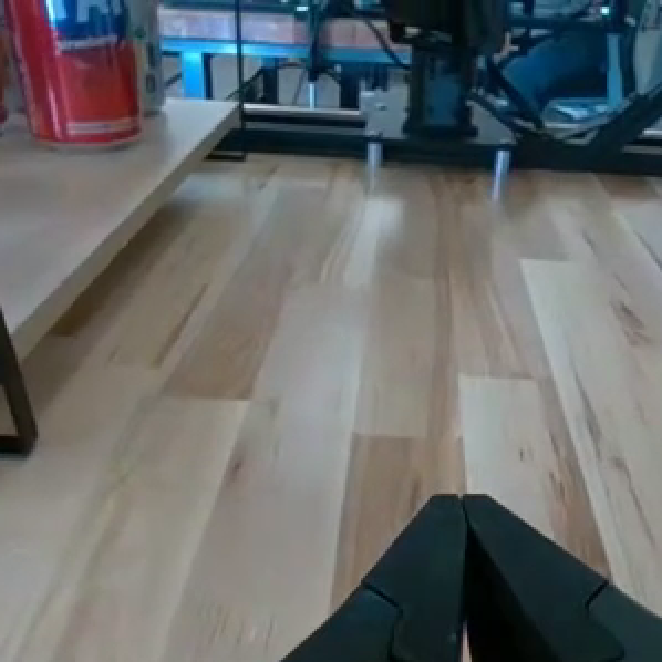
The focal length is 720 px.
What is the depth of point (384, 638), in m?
0.06
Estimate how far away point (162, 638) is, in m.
0.20
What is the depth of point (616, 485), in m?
0.27
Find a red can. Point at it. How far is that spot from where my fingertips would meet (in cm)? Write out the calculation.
Where the fingertips would meet: pixel (465, 530), depth ~ 11.0 cm
Red can: pixel (56, 52), depth ~ 39.5 cm
Forward = object depth - fingertip depth = 39.5 - 11.0 = 28.5 cm
Right of the fingertips ~ -20.0 cm
Down from the fingertips ~ -21.5 cm
Distance = sqrt(forward**2 + right**2 + down**2) = sqrt(28.5**2 + (-20.0)**2 + (-21.5)**2) = 40.9 cm
